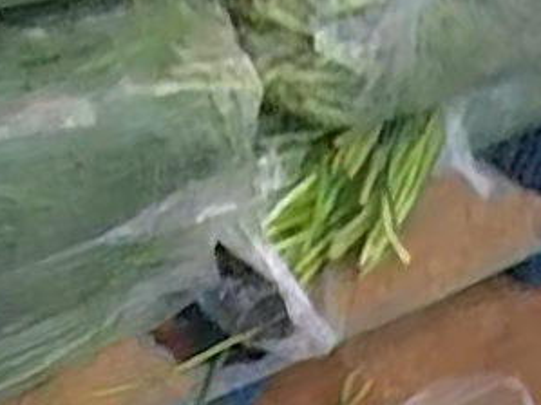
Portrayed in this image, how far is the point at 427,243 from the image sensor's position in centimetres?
101.2

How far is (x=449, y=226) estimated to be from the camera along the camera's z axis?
1.02 m

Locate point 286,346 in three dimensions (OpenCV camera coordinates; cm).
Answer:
(1.2, 11.8, 91.4)

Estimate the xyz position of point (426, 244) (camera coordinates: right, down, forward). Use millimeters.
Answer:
(133, 39, 1011)

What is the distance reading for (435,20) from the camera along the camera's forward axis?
874mm

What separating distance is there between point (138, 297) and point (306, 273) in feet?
0.58

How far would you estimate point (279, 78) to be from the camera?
2.791 feet

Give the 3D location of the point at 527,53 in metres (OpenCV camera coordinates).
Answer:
(0.202, -0.119, 0.961)

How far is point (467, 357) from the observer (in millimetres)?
1103

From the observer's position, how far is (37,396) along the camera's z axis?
33.46 inches

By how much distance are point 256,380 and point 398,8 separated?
1.035 ft

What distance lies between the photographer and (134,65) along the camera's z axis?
716 mm

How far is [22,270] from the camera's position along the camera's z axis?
0.69 meters

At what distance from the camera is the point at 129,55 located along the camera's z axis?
0.71 meters
